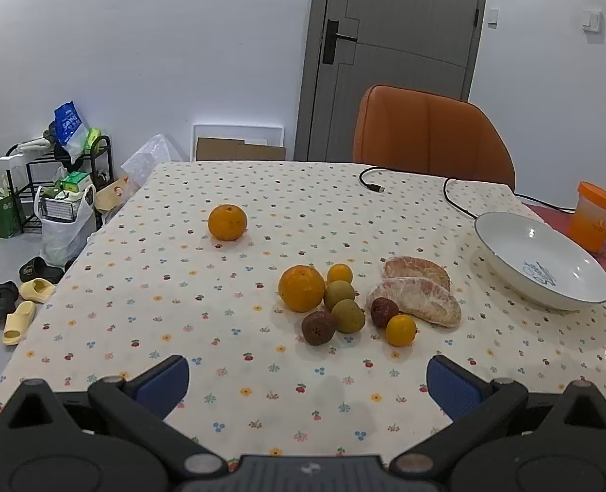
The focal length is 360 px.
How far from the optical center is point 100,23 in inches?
53.46

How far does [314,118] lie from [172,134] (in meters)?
0.728

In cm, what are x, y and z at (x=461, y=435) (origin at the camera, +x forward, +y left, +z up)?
(6.4, -3.4, -4.0)

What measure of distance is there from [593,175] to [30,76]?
103.28 inches

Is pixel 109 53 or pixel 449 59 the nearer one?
pixel 109 53

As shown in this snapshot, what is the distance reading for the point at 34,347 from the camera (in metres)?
0.221

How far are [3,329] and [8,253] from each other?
65.0 cm

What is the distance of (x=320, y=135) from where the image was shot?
1783 millimetres

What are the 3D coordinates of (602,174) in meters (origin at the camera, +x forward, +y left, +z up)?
(0.857, -0.967, 0.258)

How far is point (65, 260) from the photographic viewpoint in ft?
4.785

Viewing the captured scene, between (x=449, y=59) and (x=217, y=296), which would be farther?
(x=449, y=59)

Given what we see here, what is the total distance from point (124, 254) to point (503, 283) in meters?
0.423

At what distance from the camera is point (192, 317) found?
0.281 metres

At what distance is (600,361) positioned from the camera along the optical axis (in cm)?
26.5

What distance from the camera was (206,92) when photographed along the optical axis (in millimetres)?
1630

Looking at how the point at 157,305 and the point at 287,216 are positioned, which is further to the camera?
the point at 287,216

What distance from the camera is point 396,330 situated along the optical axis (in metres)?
0.269

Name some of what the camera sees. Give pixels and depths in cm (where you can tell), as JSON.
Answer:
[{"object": "black cable", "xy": [376, 188]}, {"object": "empty white bowl", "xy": [542, 260], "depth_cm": 42.3}, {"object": "cluttered rack", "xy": [29, 192], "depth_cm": 167.8}, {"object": "orange chair", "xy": [432, 136], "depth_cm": 81.2}, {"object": "table", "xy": [158, 288], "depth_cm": 30.8}]
